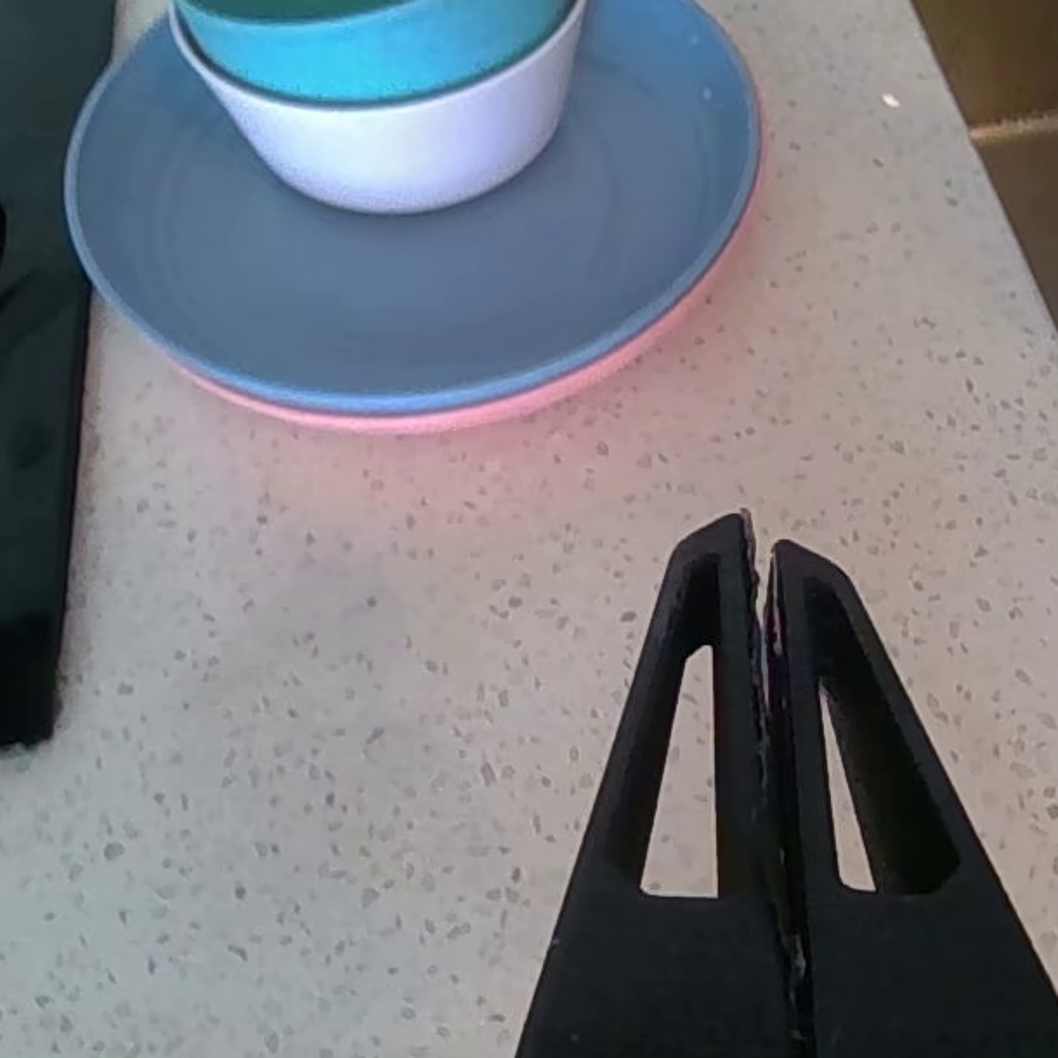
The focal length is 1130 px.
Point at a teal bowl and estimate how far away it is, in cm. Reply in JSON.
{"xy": [332, 35], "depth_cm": 27.7}
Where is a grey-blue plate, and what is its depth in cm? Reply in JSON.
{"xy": [347, 313], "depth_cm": 31.6}
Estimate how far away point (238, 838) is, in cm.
26.4
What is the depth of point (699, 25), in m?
0.341
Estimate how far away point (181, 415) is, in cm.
31.9
